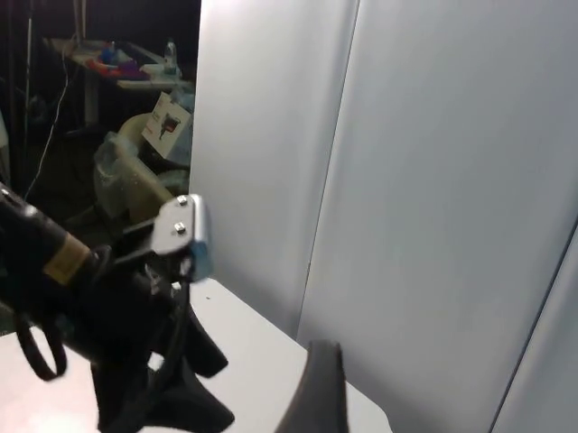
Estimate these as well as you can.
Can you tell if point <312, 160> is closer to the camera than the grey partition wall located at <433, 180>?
no
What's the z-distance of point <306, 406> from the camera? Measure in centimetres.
9cm
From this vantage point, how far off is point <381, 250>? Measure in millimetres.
890mm
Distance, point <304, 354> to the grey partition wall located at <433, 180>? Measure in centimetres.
40cm
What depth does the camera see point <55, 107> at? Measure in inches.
132in
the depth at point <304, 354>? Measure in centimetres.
99cm
